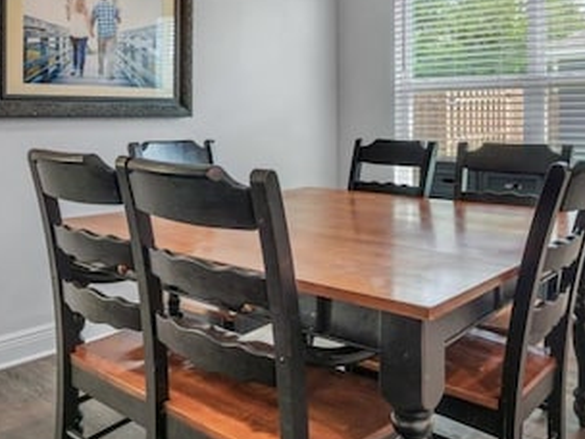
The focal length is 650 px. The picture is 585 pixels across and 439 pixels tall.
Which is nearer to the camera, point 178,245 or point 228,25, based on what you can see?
point 178,245

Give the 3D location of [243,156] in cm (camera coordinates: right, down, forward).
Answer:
(-29, -38, 377)

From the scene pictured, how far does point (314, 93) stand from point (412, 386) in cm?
319

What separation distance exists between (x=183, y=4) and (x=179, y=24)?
0.11 m

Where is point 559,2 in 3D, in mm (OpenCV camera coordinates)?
(1439, -1168, 3339)

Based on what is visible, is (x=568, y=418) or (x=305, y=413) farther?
(x=568, y=418)

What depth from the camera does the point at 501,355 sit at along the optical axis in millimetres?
1779

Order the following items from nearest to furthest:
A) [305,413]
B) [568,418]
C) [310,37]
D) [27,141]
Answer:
[305,413]
[568,418]
[27,141]
[310,37]

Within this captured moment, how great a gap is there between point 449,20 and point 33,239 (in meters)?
2.63

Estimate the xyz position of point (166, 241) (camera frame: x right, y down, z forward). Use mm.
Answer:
(-323, 50, 1689)

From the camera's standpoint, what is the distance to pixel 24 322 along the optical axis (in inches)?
115

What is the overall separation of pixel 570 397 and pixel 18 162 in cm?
240

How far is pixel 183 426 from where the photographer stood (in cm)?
146

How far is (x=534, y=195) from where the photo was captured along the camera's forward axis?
2401mm

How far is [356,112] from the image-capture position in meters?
4.32

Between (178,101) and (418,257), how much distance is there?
2.13m

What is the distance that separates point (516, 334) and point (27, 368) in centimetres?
215

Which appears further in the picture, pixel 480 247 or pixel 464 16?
pixel 464 16

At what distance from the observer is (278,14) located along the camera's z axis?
12.7 ft

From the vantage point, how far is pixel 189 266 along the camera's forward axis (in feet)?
4.19

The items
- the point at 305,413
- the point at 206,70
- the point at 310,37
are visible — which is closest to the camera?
the point at 305,413

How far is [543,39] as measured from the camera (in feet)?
11.3

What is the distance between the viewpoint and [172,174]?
1.22 m
